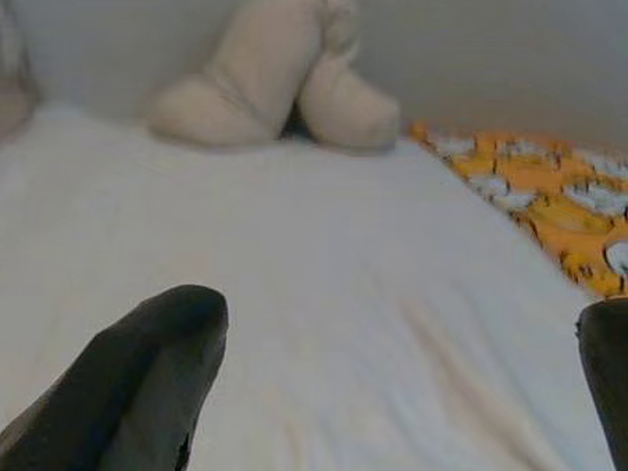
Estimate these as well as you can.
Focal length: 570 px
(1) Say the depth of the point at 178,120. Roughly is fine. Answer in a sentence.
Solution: It's roughly 39 in from the lens.
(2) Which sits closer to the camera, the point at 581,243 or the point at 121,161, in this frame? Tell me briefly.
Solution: Going with the point at 581,243.
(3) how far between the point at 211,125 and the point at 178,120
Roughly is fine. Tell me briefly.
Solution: Estimated: 2 in.
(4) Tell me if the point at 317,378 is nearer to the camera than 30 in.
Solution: Yes.
